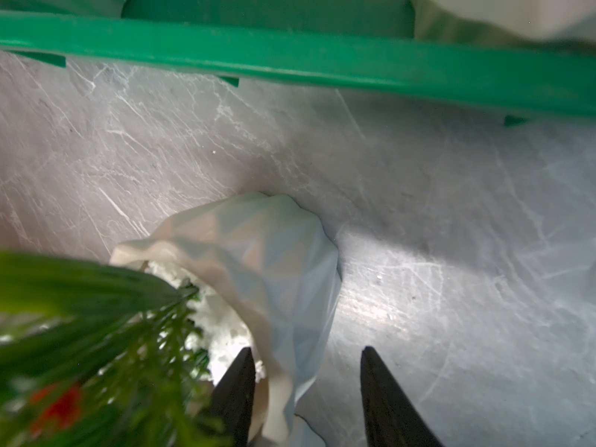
### Tell me: the surface at (238, 232) or the surface at (422, 316), which is nearer the camera? Reply in plain English.
The surface at (238, 232).

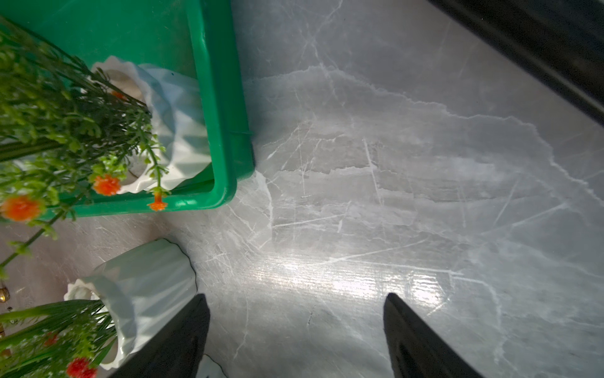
### Tell me: the surface at (466, 48) or the surface at (241, 260), which is nearer the camera? Reply in plain English.
The surface at (466, 48).

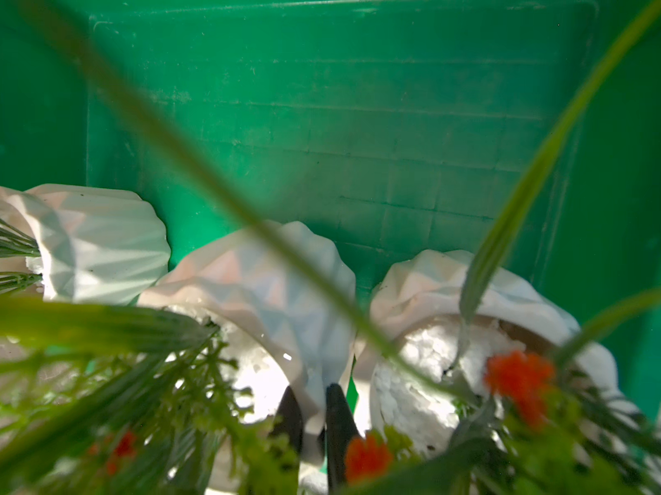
### Tell me: the surface at (152, 166) or the surface at (606, 286), which is nearer the camera? Reply in plain English.
The surface at (606, 286).

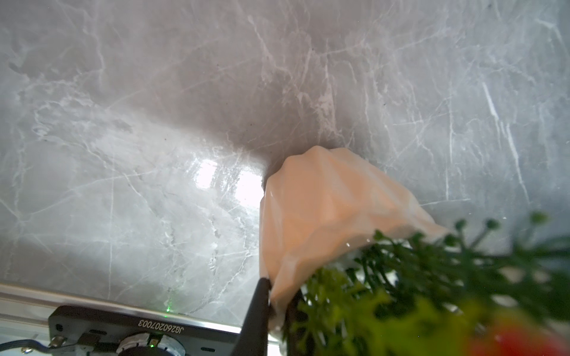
### Tell me: the surface at (86, 196) or the surface at (272, 83), which is nearer the camera? Reply in plain English.
The surface at (272, 83).

